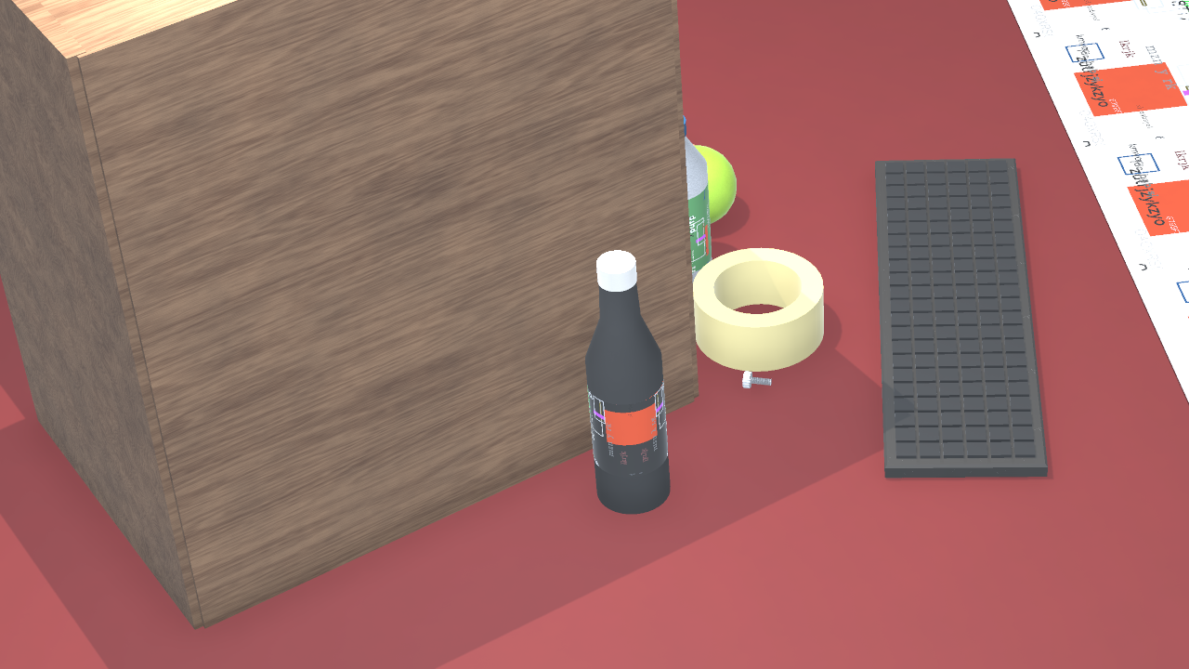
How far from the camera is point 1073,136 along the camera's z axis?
12.647ft

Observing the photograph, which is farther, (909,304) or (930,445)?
(909,304)

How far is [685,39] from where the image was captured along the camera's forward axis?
2680 mm

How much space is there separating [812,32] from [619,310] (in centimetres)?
74.8

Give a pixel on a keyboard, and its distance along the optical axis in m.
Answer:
(956, 322), 2.267 m

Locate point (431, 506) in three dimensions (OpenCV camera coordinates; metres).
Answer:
(-0.131, 0.138, 2.122)

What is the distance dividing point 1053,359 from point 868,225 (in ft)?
0.818

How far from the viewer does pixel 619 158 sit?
6.692 ft

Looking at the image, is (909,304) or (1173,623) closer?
(1173,623)

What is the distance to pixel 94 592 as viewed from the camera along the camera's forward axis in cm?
209.5

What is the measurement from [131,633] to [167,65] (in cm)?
50.7

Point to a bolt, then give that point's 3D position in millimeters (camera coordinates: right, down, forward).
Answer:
[753, 380], at (135, 39, 2233)

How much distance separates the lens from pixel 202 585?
6.656 ft

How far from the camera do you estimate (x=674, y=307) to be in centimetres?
215.8

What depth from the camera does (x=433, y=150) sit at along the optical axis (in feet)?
6.345

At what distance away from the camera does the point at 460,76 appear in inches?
75.31

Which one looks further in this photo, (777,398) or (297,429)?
(777,398)

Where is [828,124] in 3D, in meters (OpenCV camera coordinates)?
(0.225, -0.203, 2.543)

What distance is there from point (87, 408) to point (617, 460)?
41.9 centimetres
